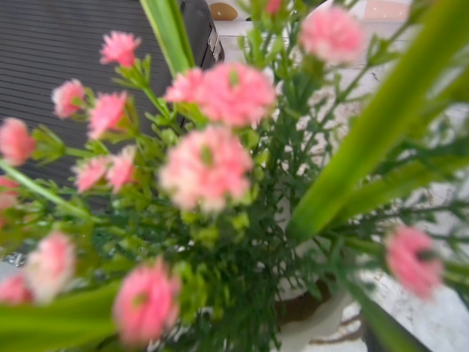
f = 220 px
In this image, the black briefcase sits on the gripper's left.
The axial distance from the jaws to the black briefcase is 147 millimeters.
